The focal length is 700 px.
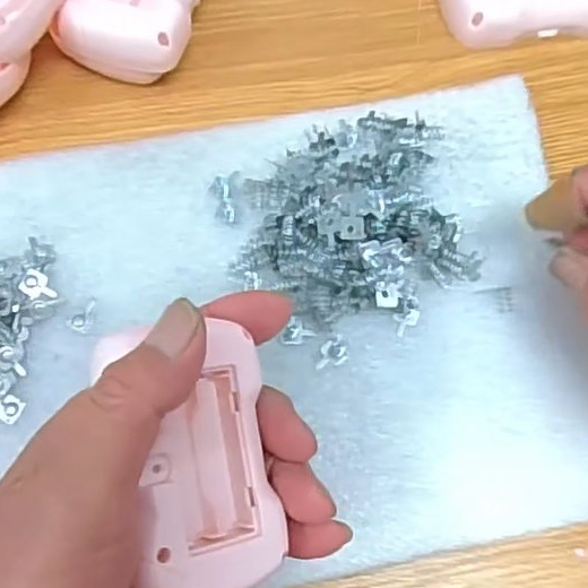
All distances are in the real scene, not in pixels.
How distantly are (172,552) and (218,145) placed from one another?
17.3cm

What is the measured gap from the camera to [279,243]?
276 millimetres

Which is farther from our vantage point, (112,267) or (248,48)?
(248,48)

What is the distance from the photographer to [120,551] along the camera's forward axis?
17.2cm

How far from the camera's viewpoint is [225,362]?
21.6cm

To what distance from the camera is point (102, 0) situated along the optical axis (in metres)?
0.287

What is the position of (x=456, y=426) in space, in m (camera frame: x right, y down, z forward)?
(0.061, 0.051, 0.268)

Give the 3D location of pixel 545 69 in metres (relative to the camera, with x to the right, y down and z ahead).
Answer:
(0.115, -0.102, 0.335)

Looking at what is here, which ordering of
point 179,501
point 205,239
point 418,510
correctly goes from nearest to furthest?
1. point 179,501
2. point 418,510
3. point 205,239

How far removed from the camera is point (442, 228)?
11.15 inches

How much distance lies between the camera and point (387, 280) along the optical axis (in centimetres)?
27.3

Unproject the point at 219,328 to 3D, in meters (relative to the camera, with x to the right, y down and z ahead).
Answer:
(-0.023, 0.011, 0.217)

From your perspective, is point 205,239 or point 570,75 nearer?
point 205,239

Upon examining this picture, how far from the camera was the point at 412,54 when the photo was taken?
0.332 meters

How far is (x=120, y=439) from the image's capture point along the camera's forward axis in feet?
0.556

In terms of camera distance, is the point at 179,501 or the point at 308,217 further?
the point at 308,217

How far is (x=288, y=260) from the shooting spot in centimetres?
27.5

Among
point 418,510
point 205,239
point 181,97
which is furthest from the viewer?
point 181,97

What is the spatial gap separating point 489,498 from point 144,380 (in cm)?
14.9

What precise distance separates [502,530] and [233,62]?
231 mm

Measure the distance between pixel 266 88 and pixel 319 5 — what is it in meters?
0.053

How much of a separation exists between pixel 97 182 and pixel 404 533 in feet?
0.607

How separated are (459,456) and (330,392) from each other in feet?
0.176
